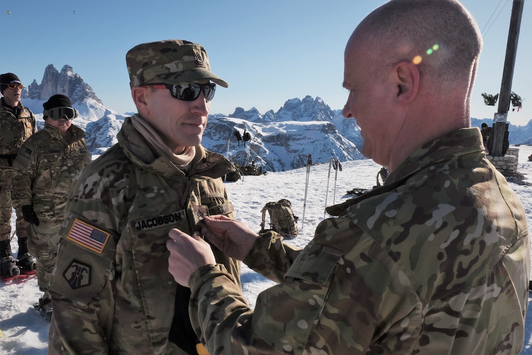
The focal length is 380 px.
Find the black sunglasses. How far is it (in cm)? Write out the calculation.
Location: (187, 90)
Endpoints: (140, 85), (213, 92)
Span in pixels = sqrt((213 - 140)^2 + (92 - 85)^2) = 73 px
Actual span ≈ 17.3 cm
Distance = focal length * actual span / span in pixels = 380 * 17.3 / 73 = 90.1 cm
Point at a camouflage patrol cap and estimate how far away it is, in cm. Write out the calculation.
Location: (170, 62)
Endpoints: (125, 59), (227, 82)
Span in pixels = sqrt((227 - 125)^2 + (82 - 59)^2) = 105 px
Actual span ≈ 23.6 cm
Distance = focal length * actual span / span in pixels = 380 * 23.6 / 105 = 85.4 cm
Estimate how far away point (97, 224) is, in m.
0.798
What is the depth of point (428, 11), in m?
0.635
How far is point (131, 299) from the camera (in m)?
0.819
